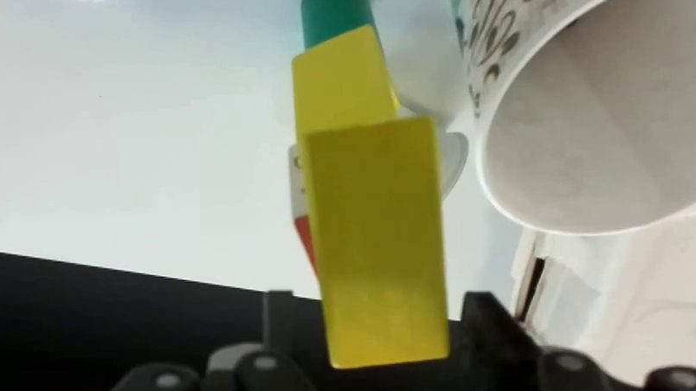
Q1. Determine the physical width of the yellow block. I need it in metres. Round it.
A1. 0.03

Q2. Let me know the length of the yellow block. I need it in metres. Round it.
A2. 0.06

